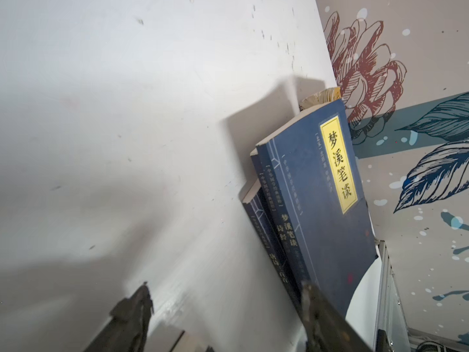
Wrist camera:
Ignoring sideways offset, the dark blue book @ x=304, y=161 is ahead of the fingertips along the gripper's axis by 108 millimeters.
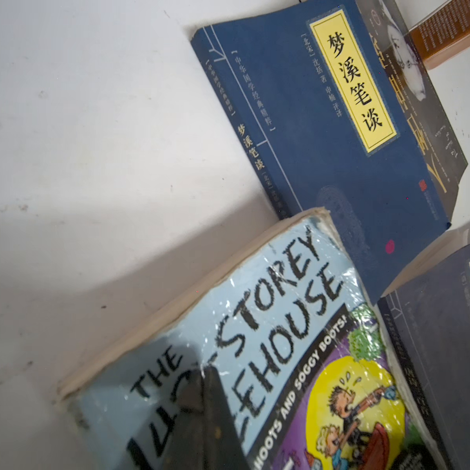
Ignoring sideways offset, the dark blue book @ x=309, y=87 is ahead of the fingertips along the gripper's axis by 131 millimeters.
